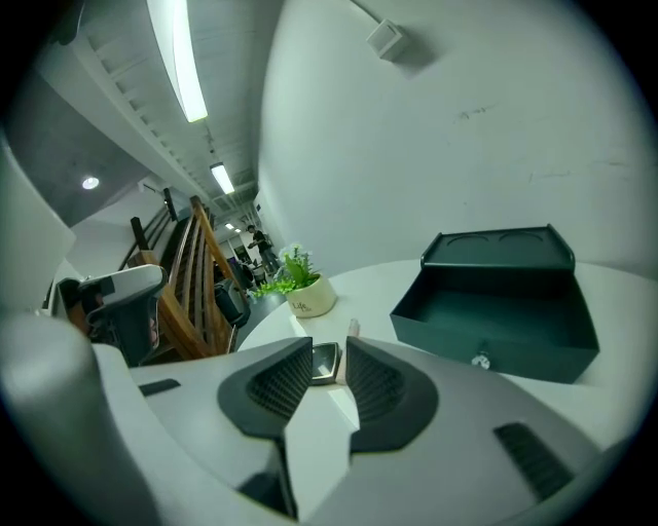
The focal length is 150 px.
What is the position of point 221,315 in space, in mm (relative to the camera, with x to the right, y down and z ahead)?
(-1414, 715, 1744)

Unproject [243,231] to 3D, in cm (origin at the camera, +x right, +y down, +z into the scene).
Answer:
(-220.6, -76.9, 365.3)

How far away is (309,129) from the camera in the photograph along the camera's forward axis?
0.636 metres

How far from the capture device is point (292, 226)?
5.926 feet

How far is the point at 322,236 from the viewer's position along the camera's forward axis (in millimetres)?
1143

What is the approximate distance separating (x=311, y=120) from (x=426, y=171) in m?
0.616

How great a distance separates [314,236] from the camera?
1.301 meters

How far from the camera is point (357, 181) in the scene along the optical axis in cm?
56.5

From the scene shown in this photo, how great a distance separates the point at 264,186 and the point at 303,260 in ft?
7.968

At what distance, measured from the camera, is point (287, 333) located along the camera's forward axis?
0.341 m

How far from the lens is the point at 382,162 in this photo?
0.425 metres

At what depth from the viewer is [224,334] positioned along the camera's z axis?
1575mm

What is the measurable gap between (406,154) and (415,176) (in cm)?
6.5

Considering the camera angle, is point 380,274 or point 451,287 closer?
point 451,287

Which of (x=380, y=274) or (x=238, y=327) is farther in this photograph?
(x=238, y=327)

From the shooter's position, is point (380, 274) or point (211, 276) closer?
point (380, 274)

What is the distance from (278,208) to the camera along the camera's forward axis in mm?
2043

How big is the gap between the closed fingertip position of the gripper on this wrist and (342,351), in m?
0.159

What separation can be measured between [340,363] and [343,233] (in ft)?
2.351

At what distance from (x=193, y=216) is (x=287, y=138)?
220.2cm

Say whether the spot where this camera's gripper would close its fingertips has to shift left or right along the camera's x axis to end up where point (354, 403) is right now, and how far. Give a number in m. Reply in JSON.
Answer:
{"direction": "right", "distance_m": 0.037}

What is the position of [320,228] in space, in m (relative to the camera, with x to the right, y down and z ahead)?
(-0.065, -0.239, 1.103)

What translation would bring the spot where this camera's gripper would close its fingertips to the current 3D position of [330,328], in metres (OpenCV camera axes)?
(0.010, 0.084, 0.197)

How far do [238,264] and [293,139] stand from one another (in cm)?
333.8

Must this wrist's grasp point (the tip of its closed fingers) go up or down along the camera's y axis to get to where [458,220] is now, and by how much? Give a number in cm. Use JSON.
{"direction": "up", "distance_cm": 15.6}

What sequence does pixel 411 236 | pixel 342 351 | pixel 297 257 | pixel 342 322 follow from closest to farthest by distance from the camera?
pixel 342 351
pixel 342 322
pixel 297 257
pixel 411 236

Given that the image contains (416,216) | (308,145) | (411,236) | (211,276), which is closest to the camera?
(416,216)
